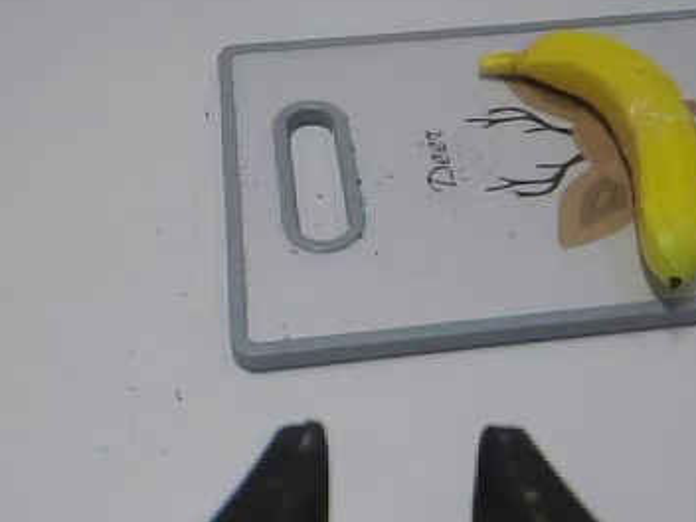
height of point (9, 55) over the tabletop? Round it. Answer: about 0 cm
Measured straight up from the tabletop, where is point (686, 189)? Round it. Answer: about 4 cm
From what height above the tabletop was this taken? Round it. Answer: about 35 cm
